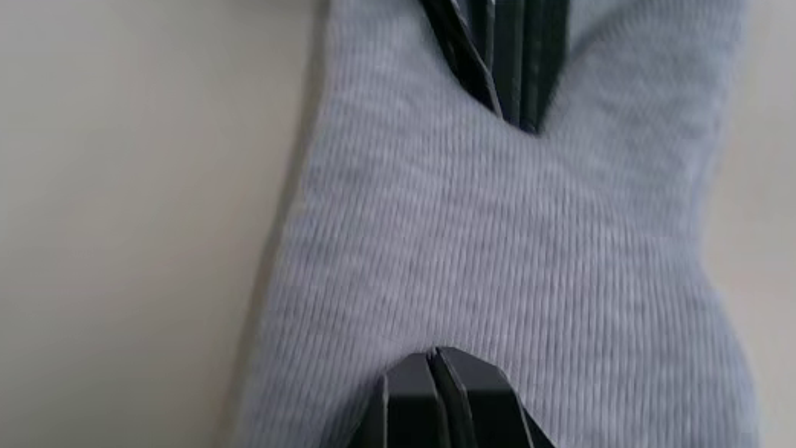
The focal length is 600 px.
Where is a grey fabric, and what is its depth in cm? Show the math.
Location: (543, 256)
Endpoints: (267, 310), (722, 309)
Size in pixels = √((722 - 267)² + (310 - 309)²) = 455 px
True size ≈ 7.5 cm
Distance from the camera = focal length · true size / size in pixels = 600 · 7.5 / 455 = 9.9 cm
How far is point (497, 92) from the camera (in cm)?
11.5
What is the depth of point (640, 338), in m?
0.098
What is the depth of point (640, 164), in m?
0.114
